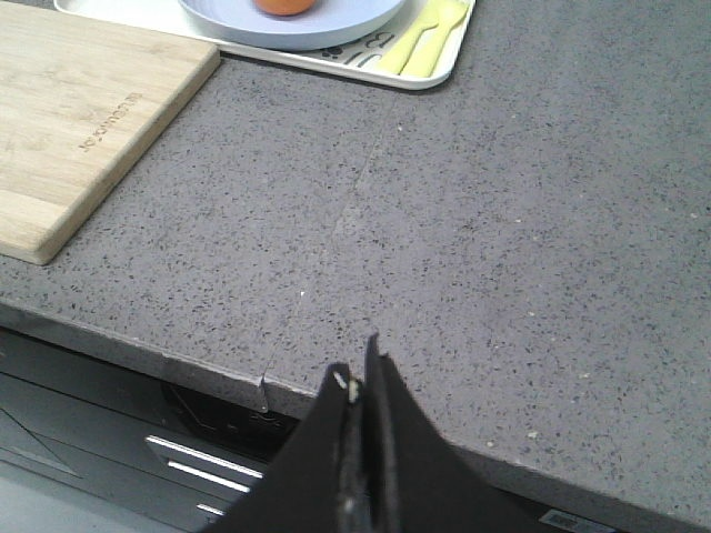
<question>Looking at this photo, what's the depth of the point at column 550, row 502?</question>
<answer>27.8 centimetres.</answer>
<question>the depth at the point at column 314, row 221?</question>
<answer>35.9 centimetres.</answer>
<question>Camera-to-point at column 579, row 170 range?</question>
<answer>39.8 centimetres.</answer>
